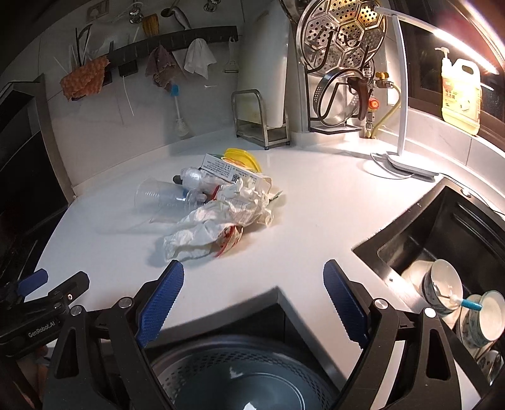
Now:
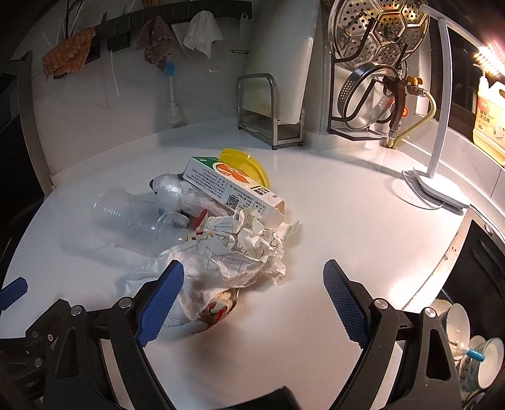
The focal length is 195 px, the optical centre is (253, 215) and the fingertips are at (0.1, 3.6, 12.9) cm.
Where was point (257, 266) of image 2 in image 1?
[252, 207]
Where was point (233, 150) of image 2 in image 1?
[234, 149]
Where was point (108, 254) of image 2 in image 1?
[144, 228]
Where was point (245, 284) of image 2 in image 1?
[246, 222]
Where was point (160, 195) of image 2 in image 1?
[185, 181]
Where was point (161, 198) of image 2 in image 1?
[186, 183]
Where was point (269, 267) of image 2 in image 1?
[260, 210]
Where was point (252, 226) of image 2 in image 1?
[248, 186]
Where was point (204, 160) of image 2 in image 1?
[214, 155]
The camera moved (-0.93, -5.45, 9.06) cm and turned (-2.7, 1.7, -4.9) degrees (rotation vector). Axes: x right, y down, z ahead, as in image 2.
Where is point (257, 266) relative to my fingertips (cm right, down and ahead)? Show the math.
Match in image 1: (252, 207)
Lens distortion: small
Corrected for the turn = (252, 207) rotated by (2.7, -1.7, 4.9) degrees = (247, 197)
Shift in y = 197 - 266 = -69 px
Pixels from centre = 197 - 215 = -18 px
Depth = (focal length * move down - pixels from centre * move ahead) / shift = (195 * (-5.45) - (-18) * 9.06) / (-69) = (-1062.75 - (-163.08)) / (-69) = -899.67 / (-69) = 13.0 cm
Right of the camera = (x - centre x) * depth / focal length = (257 - 253) * 13.0 / 195 = 0.3 cm
Down from the camera = (y - centre y) * depth / focal length = (266 - 215) * 13.0 / 195 = 3.4 cm
From the fingertips = (right, down, depth) - fingertips = (0.3, 3.4, 13.0) - (0.1, 3.6, 12.9) = (0.2, -0.2, 0.1) cm
Is that point where the fingertips would close? yes
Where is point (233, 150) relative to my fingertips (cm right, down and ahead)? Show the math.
Match in image 1: (234, 149)
Lens distortion: too large to triangulate
Estimated depth ~ 22.5 cm
Right of the camera ~ -2.5 cm
Down from the camera ~ -7.8 cm
From the fingertips = (right, down, depth) - fingertips = (-2.5, -7.8, 22.5) - (0.1, 3.6, 12.9) = (-2.6, -11.4, 9.6) cm
Is that point where the fingertips would close? no
